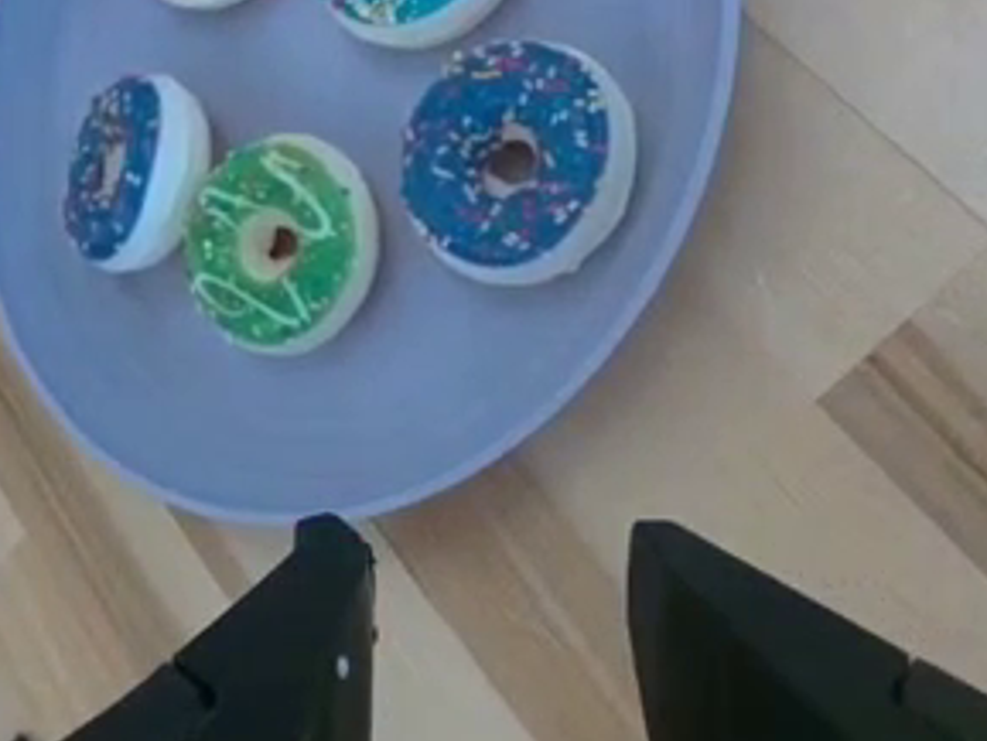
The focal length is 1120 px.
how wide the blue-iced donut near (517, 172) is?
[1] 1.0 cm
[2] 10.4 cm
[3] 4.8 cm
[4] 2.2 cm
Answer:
[3] 4.8 cm
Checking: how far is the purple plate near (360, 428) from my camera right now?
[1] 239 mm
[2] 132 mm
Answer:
[1] 239 mm
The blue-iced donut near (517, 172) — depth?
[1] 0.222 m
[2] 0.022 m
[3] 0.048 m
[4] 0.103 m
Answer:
[1] 0.222 m
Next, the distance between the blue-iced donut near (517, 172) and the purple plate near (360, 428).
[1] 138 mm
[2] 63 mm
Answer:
[2] 63 mm
